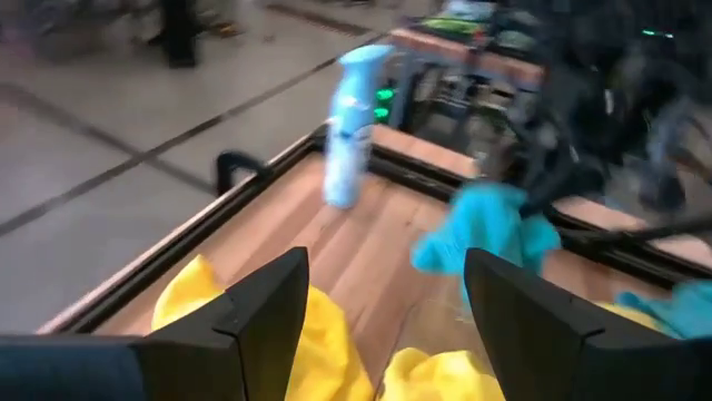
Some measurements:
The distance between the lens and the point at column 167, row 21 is 2.9 m.
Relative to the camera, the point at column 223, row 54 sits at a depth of 3.4 m.
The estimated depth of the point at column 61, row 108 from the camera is 2.3 m.
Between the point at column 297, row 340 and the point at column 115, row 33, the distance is 4.3 m.
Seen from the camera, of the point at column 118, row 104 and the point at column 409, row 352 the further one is the point at column 118, row 104.
